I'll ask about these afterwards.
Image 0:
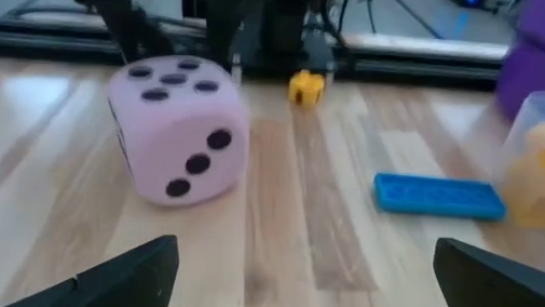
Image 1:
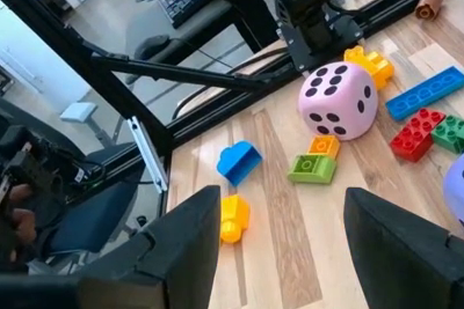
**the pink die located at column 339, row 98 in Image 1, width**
10.7cm

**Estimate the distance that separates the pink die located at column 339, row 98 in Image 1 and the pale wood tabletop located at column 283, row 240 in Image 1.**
18.8cm

